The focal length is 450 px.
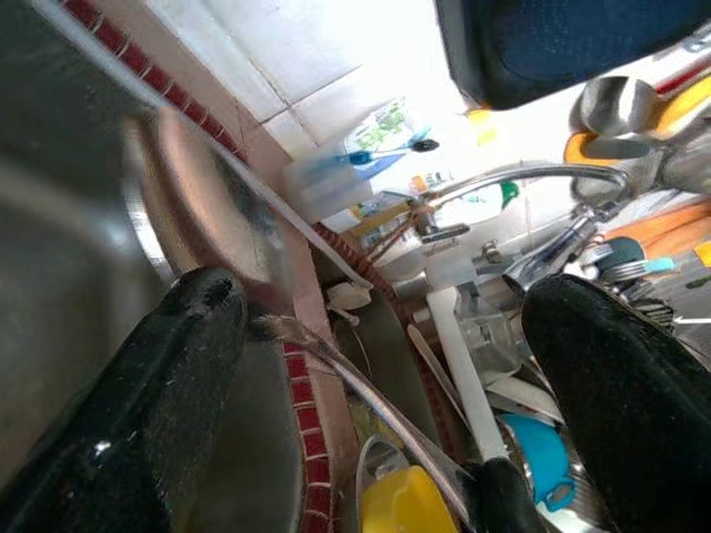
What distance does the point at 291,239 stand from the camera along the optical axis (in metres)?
0.40

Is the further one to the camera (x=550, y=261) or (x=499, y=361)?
(x=499, y=361)

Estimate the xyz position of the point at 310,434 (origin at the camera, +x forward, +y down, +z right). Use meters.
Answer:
(0.315, 0.119, -0.033)

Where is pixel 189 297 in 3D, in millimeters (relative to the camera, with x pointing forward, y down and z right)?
(82, 6, -31)

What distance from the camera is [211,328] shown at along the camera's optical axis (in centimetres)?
8.0

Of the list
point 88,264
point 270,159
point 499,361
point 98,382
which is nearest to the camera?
point 98,382

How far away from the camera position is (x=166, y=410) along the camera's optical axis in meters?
0.06

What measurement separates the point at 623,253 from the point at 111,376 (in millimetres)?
734

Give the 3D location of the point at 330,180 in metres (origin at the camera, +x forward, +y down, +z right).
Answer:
(0.424, -0.081, -0.025)

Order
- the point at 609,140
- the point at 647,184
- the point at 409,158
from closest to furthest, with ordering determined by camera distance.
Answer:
the point at 409,158 < the point at 609,140 < the point at 647,184

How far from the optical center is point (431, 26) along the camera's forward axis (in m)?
0.43

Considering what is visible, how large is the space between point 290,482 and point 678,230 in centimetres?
93.9

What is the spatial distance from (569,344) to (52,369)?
34.7 cm

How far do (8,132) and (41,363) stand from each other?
159 millimetres

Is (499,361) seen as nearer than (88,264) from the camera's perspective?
No

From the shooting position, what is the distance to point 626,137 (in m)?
0.53

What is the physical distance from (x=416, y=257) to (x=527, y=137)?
0.27 metres

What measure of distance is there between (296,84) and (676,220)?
83.3cm

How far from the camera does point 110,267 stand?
38.2 cm

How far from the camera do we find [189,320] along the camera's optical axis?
0.07 meters

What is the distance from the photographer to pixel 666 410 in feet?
0.20

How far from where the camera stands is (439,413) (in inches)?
29.12

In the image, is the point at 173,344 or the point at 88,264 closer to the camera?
the point at 173,344
